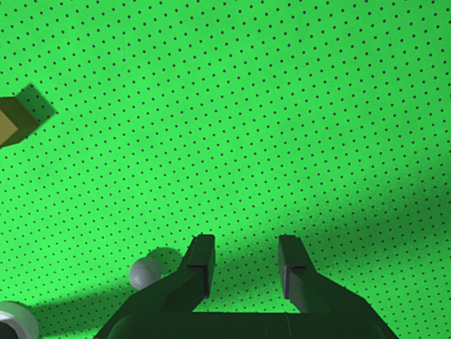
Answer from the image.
**Question:** Gripper-frame vertical error to the spot at pixel (286, 149)? (Unit: inches)
**Answer:** up by 0.5

**Question:** How would the gripper need to translate, in its own coordinates, for its tips to touch the block? (Unit: inches)
**Answer:** left by 10.6, up by 1.9, forward by 7.4

**Question:** Suppose you drive the end effector forward by 5.3 in. Would you still come up short of the spot at pixel (317, 169)? Yes or no?
**Answer:** Yes

**Question:** So how far away from us is the ball in this picture? (Unit: inches) Digits only.
**Answer:** 14.6

**Question:** What's the distance between the gripper's fingertips and the spot at pixel (418, 155)? (Unit: inches) Digits only.
**Answer:** 12.0

**Question:** Would the gripper have to move left or right to meet the ball?
**Answer:** left

**Question:** how much to nudge the hand left or right for the spot at pixel (317, 169)
(Unit: inches)
**Answer:** right by 3.6

**Question:** Is the gripper more to the left than the spot at pixel (286, 149) is? Yes or no?
**Answer:** Yes

